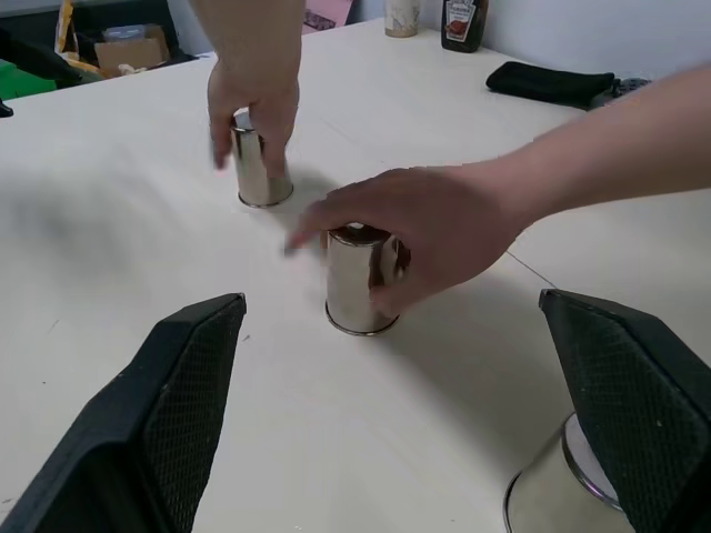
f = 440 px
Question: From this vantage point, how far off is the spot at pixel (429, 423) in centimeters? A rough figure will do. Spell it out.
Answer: twenty-six centimetres

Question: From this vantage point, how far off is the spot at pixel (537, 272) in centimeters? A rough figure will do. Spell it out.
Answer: thirty-five centimetres

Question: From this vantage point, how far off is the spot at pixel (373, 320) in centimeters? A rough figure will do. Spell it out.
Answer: thirty centimetres

